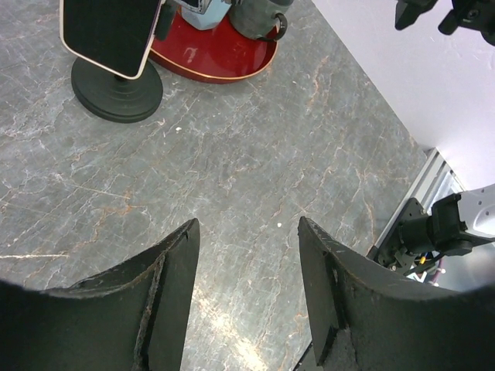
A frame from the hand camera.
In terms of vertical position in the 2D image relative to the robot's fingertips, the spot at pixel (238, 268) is further down.
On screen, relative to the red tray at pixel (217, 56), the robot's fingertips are lower.
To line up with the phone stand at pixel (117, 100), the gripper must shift left.
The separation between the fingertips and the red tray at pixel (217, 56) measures 42.9cm.
